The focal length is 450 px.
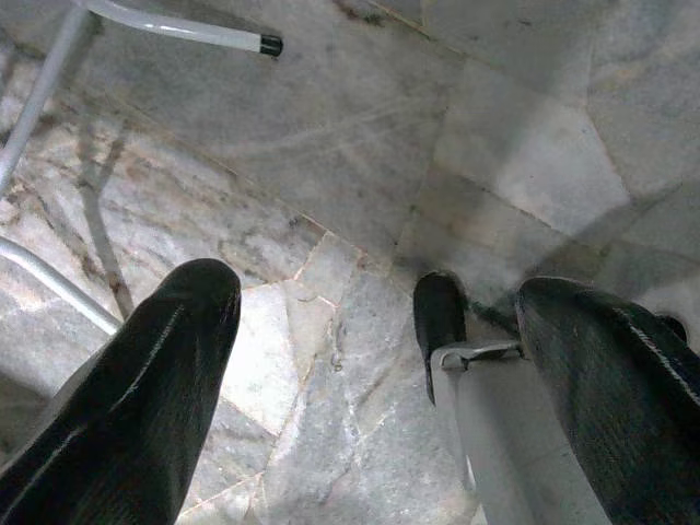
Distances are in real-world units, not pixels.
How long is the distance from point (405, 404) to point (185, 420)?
0.639 m

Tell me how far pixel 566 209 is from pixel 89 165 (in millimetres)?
736

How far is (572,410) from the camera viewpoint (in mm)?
82

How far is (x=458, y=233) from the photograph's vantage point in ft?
2.132

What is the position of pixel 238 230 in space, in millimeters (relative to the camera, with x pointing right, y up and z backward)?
(-179, 50, -686)

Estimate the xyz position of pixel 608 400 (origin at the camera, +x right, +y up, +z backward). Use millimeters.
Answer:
(40, -22, -70)

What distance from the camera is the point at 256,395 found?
27.54 inches

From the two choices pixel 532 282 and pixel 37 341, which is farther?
pixel 37 341

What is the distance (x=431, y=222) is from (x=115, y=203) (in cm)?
49.9

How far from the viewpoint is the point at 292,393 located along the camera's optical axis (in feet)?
2.274

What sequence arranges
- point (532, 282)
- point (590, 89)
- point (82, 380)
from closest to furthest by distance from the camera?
1. point (82, 380)
2. point (532, 282)
3. point (590, 89)

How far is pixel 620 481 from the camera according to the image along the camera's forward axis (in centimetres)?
6.8

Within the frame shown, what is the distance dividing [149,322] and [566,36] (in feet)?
2.374

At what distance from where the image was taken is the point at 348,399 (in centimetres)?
68.3

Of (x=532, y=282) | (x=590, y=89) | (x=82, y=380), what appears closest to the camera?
(x=82, y=380)

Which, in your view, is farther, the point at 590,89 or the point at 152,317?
the point at 590,89

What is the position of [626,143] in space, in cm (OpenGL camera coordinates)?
(38.2, 16.7, -62.2)

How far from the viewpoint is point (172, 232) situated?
698 millimetres

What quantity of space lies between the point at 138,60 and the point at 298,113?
26.8cm

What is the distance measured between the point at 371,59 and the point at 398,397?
50.5cm

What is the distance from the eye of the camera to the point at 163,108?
687 millimetres

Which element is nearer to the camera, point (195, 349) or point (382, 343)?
point (195, 349)

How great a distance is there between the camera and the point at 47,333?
29.03 inches
